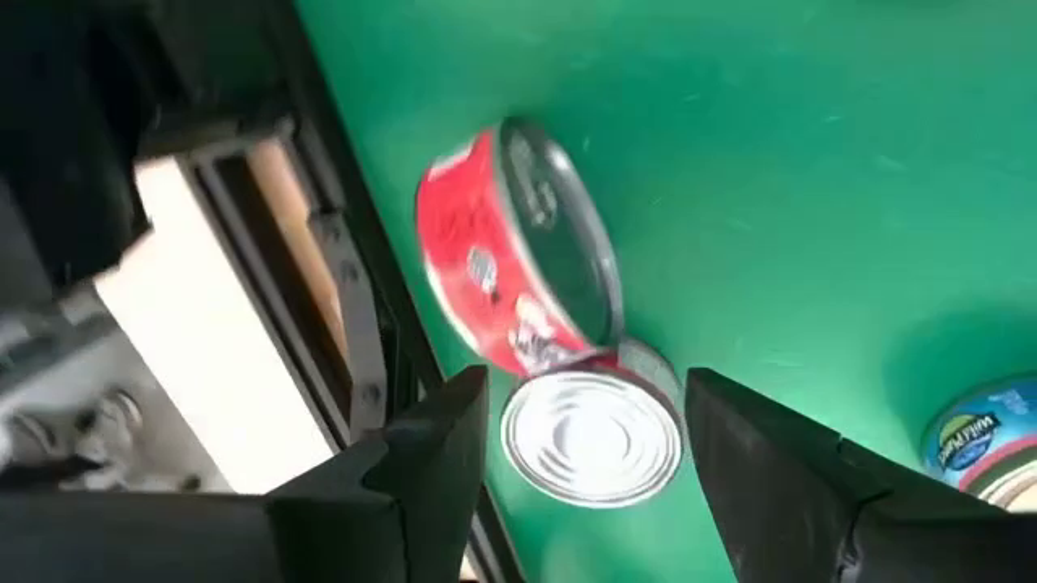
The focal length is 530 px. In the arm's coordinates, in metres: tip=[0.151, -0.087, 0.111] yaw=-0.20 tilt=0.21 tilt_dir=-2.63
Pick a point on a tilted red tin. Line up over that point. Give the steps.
Tilted red tin: pixel (517, 243)
Spot straight below the gripper: (598, 199)
Error right in the image ≈ -0.020 m
Error up in the image ≈ 0.011 m (as if seen from straight overhead; perspective puts the point's pixel below the landing spot)
Image right, in the arm's axes = (cos(yaw), sin(yaw)) = (cos(-0.20), sin(-0.20)) = (0.980, -0.199)
Image up, in the arm's axes = (-sin(yaw), cos(yaw)) = (0.199, 0.980)
Move = error right × image right + error up × image up = -0.020 × (0.980, -0.199) + 0.011 × (0.199, 0.980) = (-0.017, 0.015) m
Target = tip + move = (0.151, -0.087) + (-0.017, 0.015) = (0.134, -0.072) m
Length of the move = √((-0.017)² + 0.015²) = 0.023 m
Lined up before moving (within 0.02 m)? 0.023 ≥ 0.02, so no
